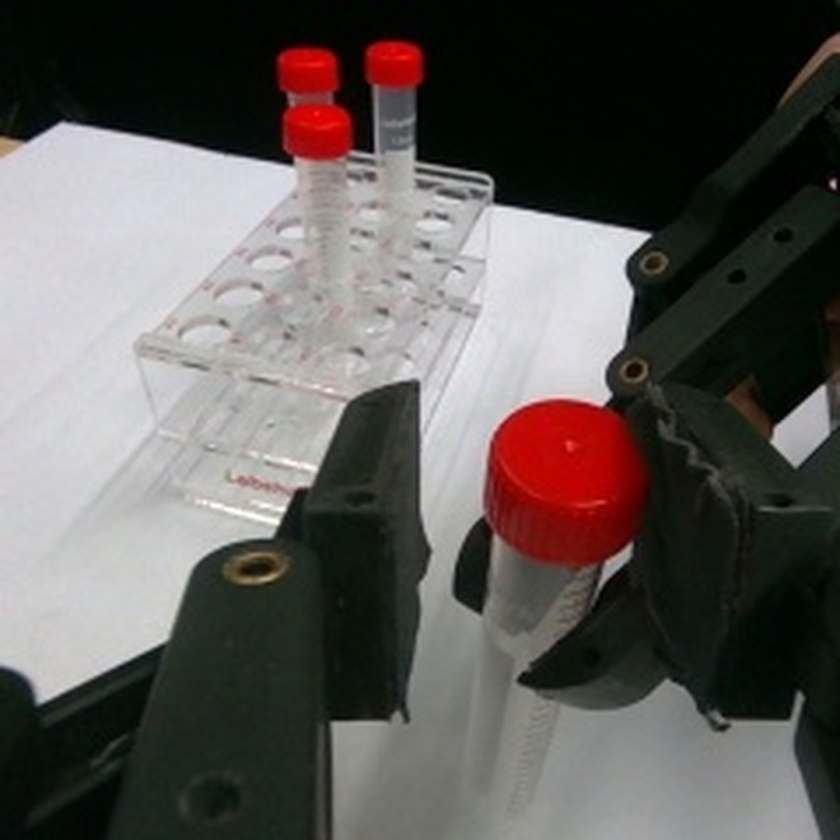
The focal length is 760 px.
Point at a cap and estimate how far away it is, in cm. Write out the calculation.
Pixel: (568, 474)
Edges: (487, 466), (642, 497)
Size in pixels = √((642 − 487)² + (497 − 466)²) = 158 px
Actual size ≈ 2.0 cm
Depth = focal length × actual size ÷ size in pixels = 760 × 2.0 ÷ 158 = 9.6 cm
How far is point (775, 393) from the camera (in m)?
0.153
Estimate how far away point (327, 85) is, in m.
0.278
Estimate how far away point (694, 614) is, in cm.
7.8
